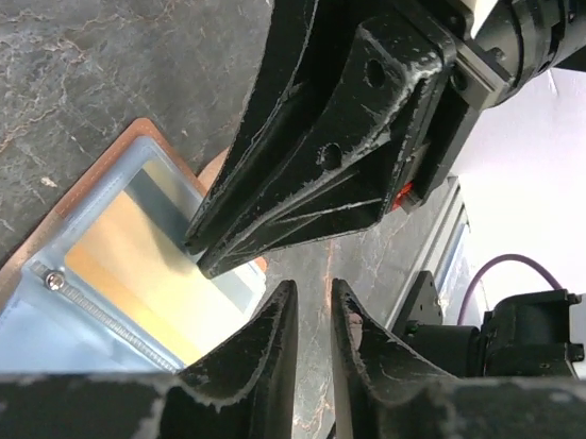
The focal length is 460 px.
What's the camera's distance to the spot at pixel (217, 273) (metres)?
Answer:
Maybe 0.195 metres.
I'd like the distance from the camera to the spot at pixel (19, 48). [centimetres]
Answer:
The spot at pixel (19, 48) sits about 16.8 centimetres away.
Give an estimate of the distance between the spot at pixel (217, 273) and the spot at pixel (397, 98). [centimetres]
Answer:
10.9 centimetres
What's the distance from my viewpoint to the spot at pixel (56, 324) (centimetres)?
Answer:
Roughly 16.1 centimetres from the viewpoint.
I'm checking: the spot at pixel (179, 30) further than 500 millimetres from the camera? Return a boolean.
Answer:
false
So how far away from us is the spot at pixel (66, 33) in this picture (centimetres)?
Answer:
The camera is 18.3 centimetres from the spot at pixel (66, 33).
